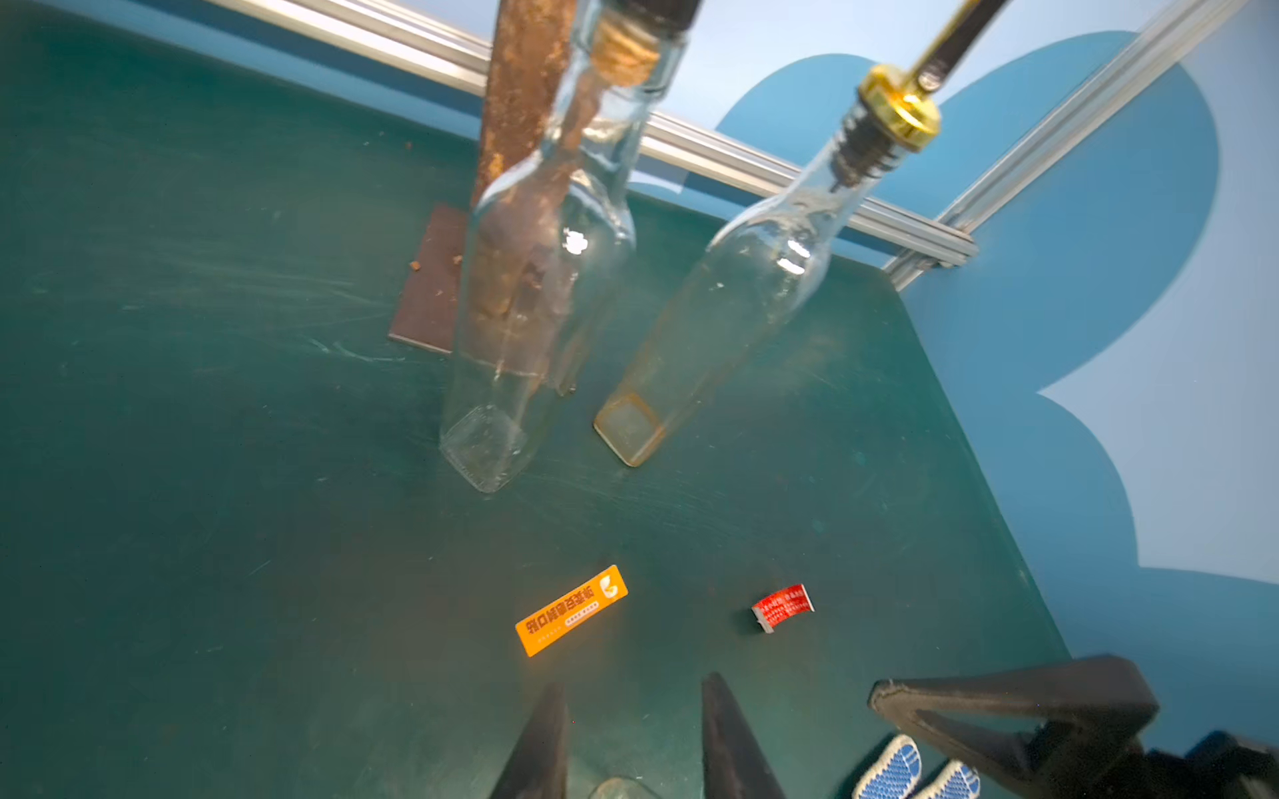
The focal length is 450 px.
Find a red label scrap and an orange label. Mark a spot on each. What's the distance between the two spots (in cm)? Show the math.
Red label scrap: pixel (779, 606), depth ≈ 35.4 cm
Orange label: pixel (561, 617), depth ≈ 29.2 cm
Offset across the image ≈ 16.3 cm
Depth offset = 35.4 - 29.2 = 6.2 cm
Straight-line distance = √(offset across the image² + depth offset²) = √(16.3² + 6.2²) = 17.4 cm
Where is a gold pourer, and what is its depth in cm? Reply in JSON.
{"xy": [894, 92], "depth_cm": 16.2}
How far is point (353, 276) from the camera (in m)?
0.328
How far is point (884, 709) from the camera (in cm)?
18.1
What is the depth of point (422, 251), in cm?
36.0
